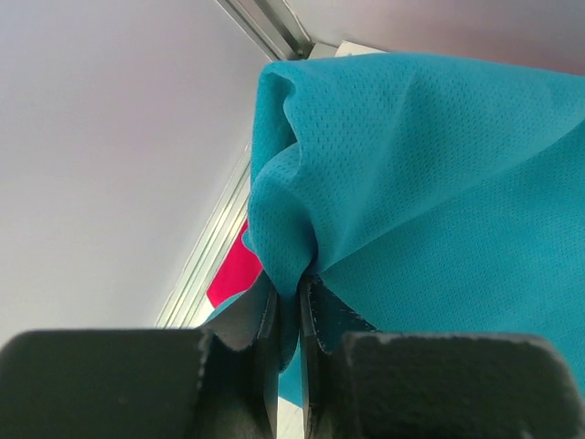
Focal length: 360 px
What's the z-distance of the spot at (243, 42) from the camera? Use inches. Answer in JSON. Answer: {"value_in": 12}
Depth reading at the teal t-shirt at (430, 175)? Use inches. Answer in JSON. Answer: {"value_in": 5}
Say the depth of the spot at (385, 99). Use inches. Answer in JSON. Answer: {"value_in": 4}
